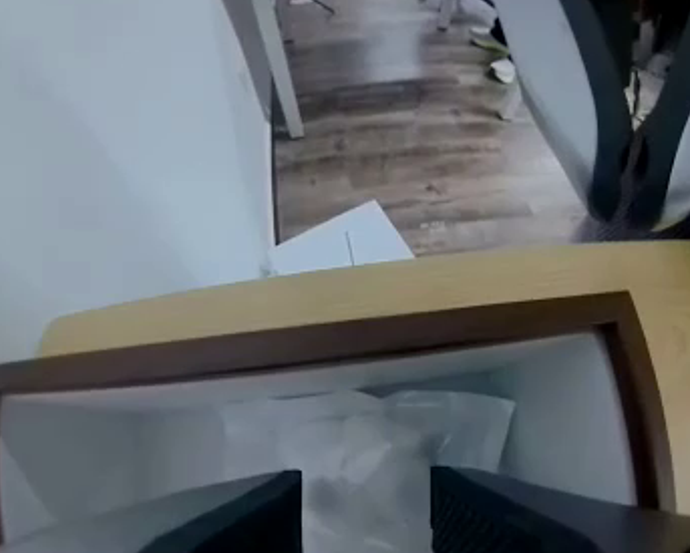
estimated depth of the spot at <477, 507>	0.055 m
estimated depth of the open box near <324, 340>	0.064 m
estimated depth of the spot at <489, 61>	1.294 m
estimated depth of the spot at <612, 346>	0.061 m
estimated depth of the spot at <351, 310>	0.062 m
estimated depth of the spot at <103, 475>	0.091 m
